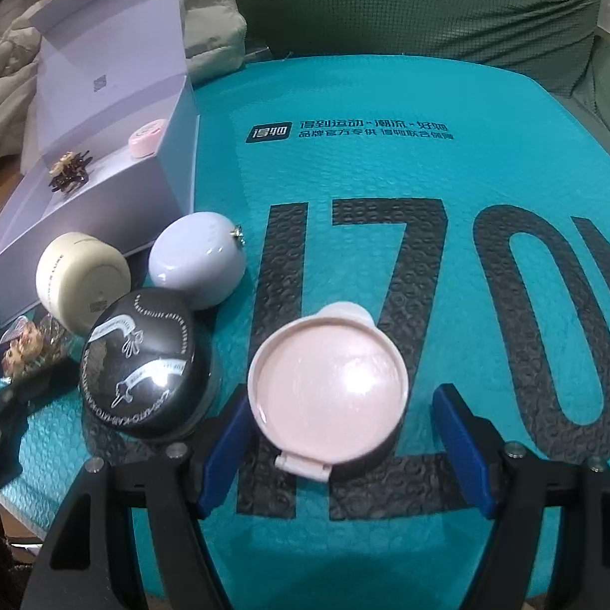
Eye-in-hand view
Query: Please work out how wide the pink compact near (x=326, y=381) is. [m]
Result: around 0.06 m
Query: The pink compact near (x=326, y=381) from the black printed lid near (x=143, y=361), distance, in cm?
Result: around 7 cm
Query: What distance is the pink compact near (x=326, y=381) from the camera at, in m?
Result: around 0.11 m
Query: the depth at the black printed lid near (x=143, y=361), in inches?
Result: around 4 in
